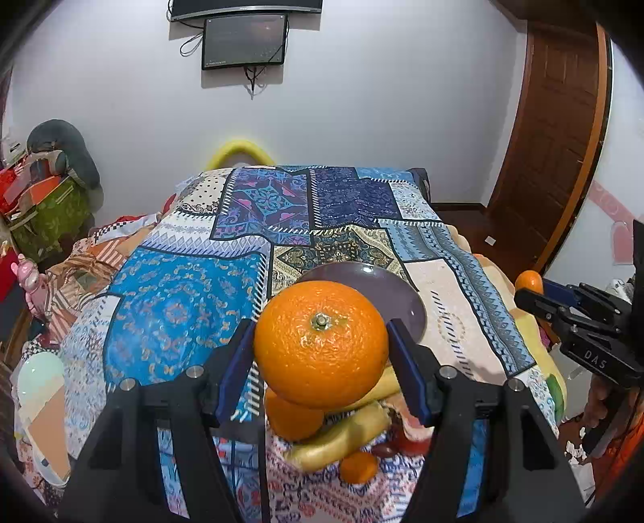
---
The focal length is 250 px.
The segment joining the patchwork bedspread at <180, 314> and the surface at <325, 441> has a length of 235 millimeters.
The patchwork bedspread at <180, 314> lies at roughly 283 millimeters from the camera.
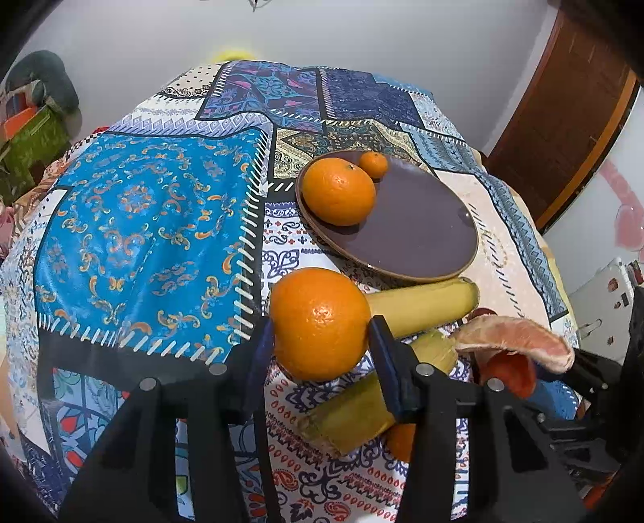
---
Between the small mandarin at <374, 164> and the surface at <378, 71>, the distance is 1271 millimeters.
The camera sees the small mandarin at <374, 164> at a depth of 263 millimeters.
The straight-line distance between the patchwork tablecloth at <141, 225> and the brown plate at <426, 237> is 263 millimeters.
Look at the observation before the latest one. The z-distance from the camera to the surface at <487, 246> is 1590 millimeters.
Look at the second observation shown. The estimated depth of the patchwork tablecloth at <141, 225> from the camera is 162 millimeters.
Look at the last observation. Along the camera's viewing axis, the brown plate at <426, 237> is 233 millimeters out.
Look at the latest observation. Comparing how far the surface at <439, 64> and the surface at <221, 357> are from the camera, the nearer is the surface at <221, 357>.
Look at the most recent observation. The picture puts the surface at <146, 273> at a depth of 144 millimeters.
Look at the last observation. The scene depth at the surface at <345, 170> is 192 millimeters.
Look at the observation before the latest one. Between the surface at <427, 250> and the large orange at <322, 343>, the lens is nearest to the large orange at <322, 343>.
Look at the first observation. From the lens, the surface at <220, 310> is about 318 millimeters away.
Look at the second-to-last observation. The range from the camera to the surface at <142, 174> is 1057 millimeters.
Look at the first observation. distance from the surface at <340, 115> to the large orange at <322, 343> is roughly 1396 millimeters
